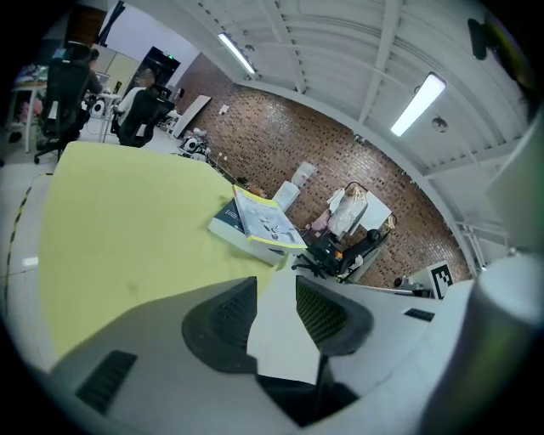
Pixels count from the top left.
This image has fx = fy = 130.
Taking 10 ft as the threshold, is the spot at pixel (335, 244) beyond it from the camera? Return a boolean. False
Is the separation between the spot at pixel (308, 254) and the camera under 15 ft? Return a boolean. True
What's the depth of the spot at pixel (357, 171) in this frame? 7.1 ft.
